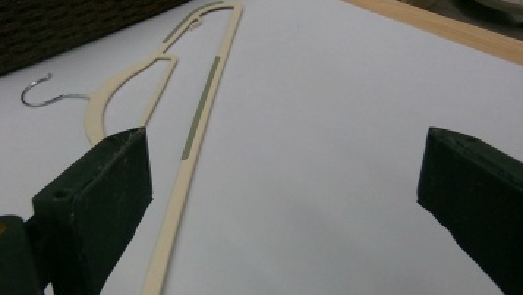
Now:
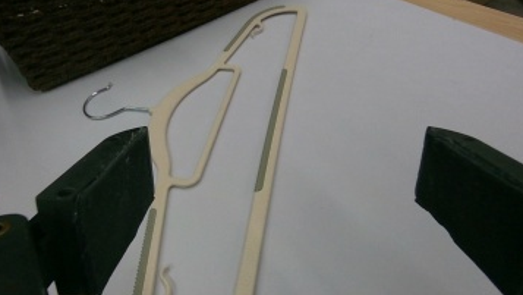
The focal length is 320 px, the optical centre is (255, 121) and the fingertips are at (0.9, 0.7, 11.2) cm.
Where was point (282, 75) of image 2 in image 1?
[214, 62]
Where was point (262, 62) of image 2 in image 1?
[198, 51]
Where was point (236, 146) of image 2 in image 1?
[168, 123]
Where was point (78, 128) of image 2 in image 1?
[15, 116]
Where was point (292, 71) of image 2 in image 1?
[224, 57]
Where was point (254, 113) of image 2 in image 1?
[186, 95]
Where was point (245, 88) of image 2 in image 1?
[180, 75]
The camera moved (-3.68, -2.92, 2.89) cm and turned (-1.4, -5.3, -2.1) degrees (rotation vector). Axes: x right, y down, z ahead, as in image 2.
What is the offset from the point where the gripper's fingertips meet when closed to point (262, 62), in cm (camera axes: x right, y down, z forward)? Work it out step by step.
In image 1: (198, 51)
Lens distortion: small
Without the rotation = (198, 51) rotated by (1.4, 5.3, 2.1) degrees = (231, 42)
Disparity in x = 231 − 262 = -31 px
Pixels from centre = 231 − 255 = -24 px
Depth = (focal length × move right − pixels from centre × move ahead) / disparity = (320 × (-3.68) − (-24) × 2.89) / (-31) = (-1177.6 − (-69.36)) / (-31) = -1108.24 / (-31) = 35.7 cm
Right of the camera = (x − centre x) × depth / focal length = (262 − 255) × 35.7 / 320 = 0.8 cm
Down from the camera = (y − centre y) × depth / focal length = (62 − 121) × 35.7 / 320 = -6.6 cm
From the fingertips = (right, down, depth) − fingertips = (0.8, -6.6, 35.7) − (0.9, 0.7, 11.2) = (-0.1, -7.3, 24.5) cm
Between the fingers? no
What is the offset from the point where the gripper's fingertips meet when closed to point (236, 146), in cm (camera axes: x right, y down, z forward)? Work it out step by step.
In image 1: (168, 123)
Lens distortion: small
Without the rotation = (168, 123) rotated by (1.4, 5.3, 2.1) degrees = (199, 113)
Disparity in x = 199 − 236 = -37 px
Pixels from centre = 199 − 255 = -56 px
Depth = (focal length × move right − pixels from centre × move ahead) / disparity = (320 × (-3.68) − (-56) × 2.89) / (-37) = (-1177.6 − (-161.84)) / (-37) = -1015.76 / (-37) = 27.5 cm
Right of the camera = (x − centre x) × depth / focal length = (236 − 255) × 27.5 / 320 = -1.6 cm
Down from the camera = (y − centre y) × depth / focal length = (146 − 121) × 27.5 / 320 = 2.1 cm
From the fingertips = (right, down, depth) − fingertips = (-1.6, 2.1, 27.5) − (0.9, 0.7, 11.2) = (-2.5, 1.4, 16.3) cm
Between the fingers? no
